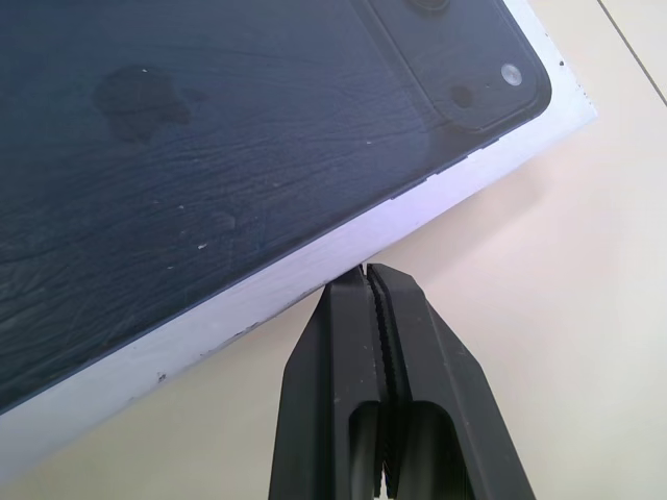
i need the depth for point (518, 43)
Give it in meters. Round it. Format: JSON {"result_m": 0.12}
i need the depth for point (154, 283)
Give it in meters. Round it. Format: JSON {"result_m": 0.08}
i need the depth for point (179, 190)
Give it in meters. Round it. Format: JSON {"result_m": 0.08}
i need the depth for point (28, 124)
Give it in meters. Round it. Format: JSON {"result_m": 0.08}
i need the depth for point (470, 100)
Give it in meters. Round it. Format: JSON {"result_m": 0.11}
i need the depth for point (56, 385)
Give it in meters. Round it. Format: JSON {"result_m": 0.07}
